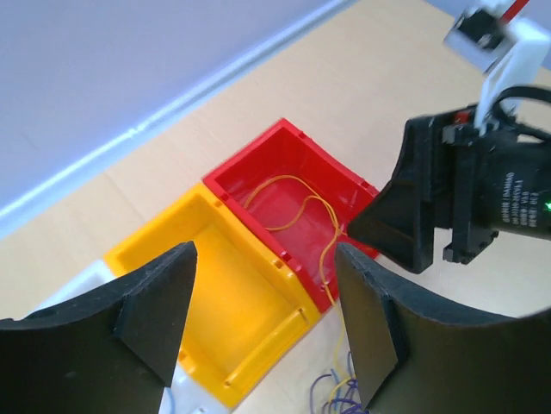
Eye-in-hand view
please estimate depth for the surface at (21, 71)
Answer in inches. Digits only.
=> 13.4
Work out how far the surface at (321, 112) is from the camera's viewpoint. Answer in inches. Digits only.
=> 19.1
Report the depth value at the surface at (110, 271). Answer in inches. Digits only.
=> 12.2
